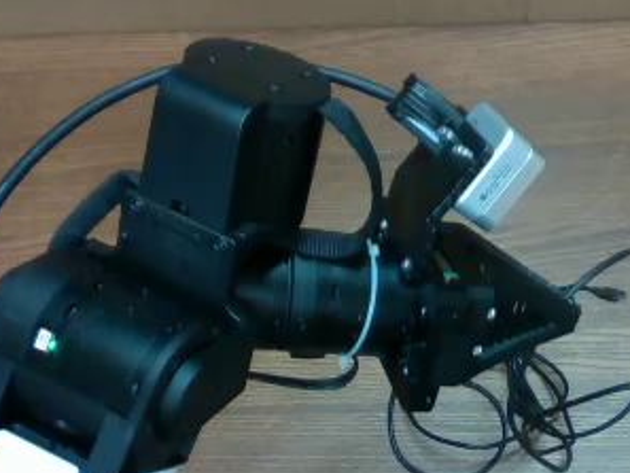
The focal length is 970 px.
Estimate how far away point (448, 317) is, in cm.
41.1
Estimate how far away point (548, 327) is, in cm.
48.6
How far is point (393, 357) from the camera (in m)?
0.45
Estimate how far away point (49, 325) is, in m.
0.34
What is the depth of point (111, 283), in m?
0.35
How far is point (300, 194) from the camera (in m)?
0.39
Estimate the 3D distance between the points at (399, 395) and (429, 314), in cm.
4.7
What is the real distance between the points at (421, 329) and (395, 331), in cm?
1.7
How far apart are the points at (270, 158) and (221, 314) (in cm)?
6.4
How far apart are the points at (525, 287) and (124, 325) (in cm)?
19.5
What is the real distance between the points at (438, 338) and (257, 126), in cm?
11.7
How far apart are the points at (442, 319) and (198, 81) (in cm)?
13.6
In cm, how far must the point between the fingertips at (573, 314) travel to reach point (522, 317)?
2.6
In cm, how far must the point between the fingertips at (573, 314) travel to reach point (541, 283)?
3.1
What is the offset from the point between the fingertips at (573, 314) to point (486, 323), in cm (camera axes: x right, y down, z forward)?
-4.5, 0.4, -0.3
